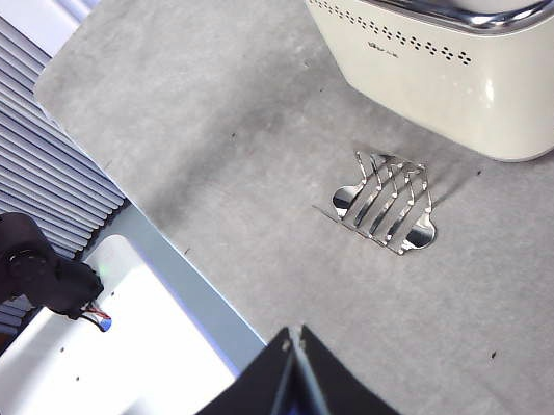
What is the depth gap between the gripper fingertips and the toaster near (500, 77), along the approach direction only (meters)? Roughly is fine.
0.22
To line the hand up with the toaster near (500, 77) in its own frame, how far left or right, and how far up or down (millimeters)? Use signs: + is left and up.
-134, 65
